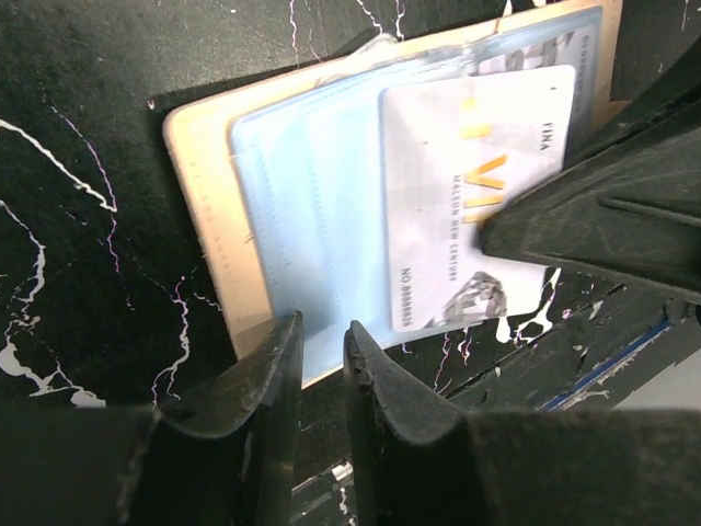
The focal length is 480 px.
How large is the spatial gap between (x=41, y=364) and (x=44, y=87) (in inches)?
2.74

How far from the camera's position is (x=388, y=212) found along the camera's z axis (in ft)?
0.48

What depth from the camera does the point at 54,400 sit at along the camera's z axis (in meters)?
0.12

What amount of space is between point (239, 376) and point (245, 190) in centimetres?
5.1

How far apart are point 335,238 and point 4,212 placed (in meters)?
0.08

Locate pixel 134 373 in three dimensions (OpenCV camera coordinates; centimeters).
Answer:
(-6.3, 3.2, 13.4)

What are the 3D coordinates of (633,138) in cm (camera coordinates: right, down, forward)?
(8.1, -3.6, 13.9)

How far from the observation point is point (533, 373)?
26.5cm

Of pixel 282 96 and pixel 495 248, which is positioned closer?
pixel 282 96

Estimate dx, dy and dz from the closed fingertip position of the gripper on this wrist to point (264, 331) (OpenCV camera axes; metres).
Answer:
(-0.017, 0.002, -0.004)

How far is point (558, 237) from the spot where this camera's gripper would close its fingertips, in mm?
79

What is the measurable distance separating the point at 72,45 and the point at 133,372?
0.283 ft

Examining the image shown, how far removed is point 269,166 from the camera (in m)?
0.12

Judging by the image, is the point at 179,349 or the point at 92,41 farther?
the point at 179,349

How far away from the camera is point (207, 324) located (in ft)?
0.46

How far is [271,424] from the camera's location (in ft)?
0.27

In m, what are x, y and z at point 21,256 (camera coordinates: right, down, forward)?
(-0.076, -0.001, 0.105)

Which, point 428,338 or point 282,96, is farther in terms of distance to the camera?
point 428,338

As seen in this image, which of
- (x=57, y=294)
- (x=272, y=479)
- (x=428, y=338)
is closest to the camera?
(x=272, y=479)

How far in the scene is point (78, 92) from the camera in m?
0.10

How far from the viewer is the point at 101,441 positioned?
0.03 meters

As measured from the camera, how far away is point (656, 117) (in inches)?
5.60

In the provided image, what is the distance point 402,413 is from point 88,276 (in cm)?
8.7

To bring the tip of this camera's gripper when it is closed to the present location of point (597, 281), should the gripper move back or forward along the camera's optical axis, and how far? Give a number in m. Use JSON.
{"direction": "forward", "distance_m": 0.105}

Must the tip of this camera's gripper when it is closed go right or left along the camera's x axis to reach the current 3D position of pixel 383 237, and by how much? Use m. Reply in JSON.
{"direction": "right", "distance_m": 0.020}

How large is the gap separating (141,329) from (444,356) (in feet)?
0.43

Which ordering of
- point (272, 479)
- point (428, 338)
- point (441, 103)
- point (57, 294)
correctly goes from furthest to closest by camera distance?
point (428, 338)
point (441, 103)
point (57, 294)
point (272, 479)
